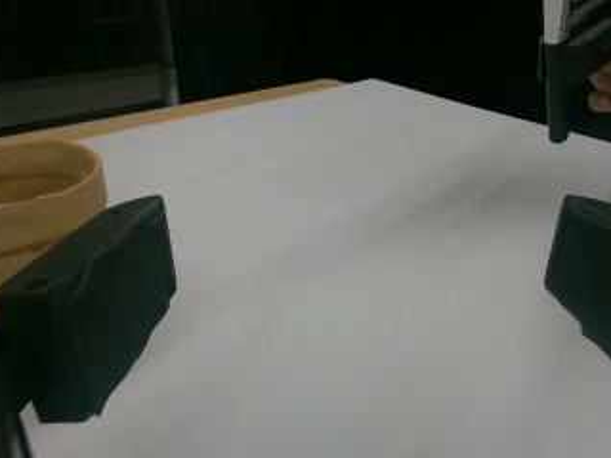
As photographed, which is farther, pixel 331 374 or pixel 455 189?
pixel 455 189

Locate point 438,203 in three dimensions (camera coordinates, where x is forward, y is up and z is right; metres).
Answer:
(0.346, 0.022, 0.113)

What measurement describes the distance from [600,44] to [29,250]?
0.976 feet

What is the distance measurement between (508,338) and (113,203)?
0.925 ft

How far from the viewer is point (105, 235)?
7.3 centimetres

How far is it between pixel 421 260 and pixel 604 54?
15.9cm

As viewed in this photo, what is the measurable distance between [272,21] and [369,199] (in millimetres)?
2657

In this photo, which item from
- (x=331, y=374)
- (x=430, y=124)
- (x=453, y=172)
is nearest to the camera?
(x=331, y=374)

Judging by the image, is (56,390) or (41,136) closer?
(56,390)

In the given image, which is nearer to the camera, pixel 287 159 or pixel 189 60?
pixel 287 159

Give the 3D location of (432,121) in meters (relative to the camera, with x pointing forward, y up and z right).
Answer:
(0.540, 0.143, 0.169)

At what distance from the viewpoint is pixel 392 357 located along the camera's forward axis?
204 mm

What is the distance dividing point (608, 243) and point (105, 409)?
0.186 metres

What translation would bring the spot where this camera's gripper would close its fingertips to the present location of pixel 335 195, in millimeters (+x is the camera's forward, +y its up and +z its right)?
(241, 23, 14)

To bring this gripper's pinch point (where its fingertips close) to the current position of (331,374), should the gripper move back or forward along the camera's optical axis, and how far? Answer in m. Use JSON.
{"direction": "forward", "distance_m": 0.087}

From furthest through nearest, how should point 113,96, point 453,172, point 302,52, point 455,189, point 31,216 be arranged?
point 113,96 → point 302,52 → point 453,172 → point 455,189 → point 31,216

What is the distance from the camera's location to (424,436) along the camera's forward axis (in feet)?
0.556

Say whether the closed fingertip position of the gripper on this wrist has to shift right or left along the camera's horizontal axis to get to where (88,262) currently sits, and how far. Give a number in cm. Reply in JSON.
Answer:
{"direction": "left", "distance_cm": 4.4}

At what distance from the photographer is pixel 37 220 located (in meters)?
0.166

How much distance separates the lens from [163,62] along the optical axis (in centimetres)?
182.6

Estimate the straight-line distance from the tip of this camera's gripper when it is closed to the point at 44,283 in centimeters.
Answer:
6.8

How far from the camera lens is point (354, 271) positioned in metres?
0.261

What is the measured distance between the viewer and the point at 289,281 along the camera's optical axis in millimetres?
251

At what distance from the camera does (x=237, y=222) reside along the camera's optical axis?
0.992 feet

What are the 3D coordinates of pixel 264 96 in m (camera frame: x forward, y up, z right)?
(0.648, 0.206, -0.062)

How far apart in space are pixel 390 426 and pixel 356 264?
0.113 metres

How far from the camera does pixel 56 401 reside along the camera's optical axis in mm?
64
